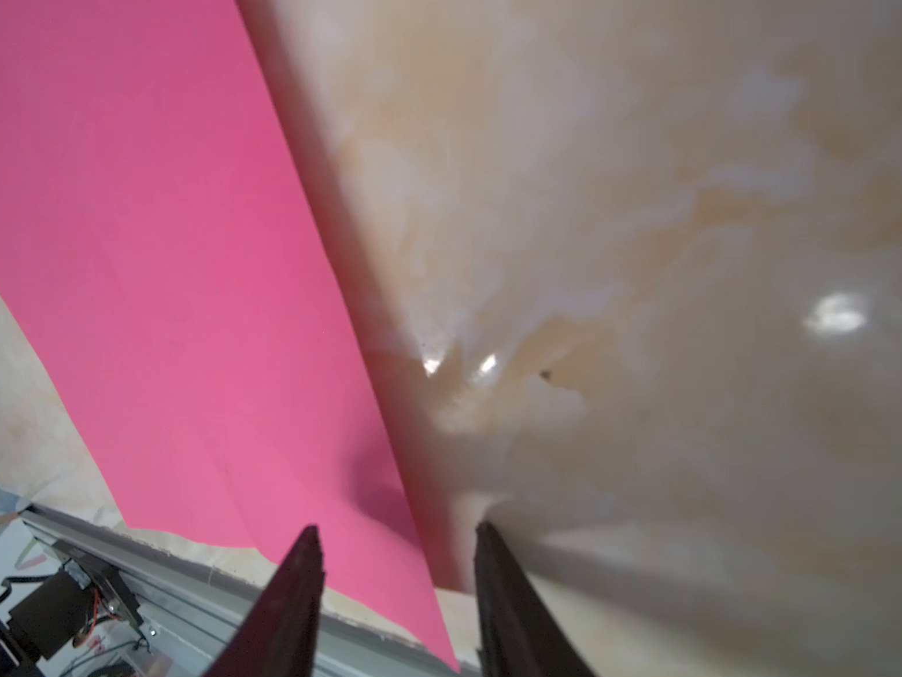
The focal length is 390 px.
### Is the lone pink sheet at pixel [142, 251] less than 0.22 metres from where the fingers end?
yep

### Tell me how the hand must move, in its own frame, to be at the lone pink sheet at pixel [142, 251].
left by 0.074 metres, up by 0.058 metres, forward by 0.047 metres

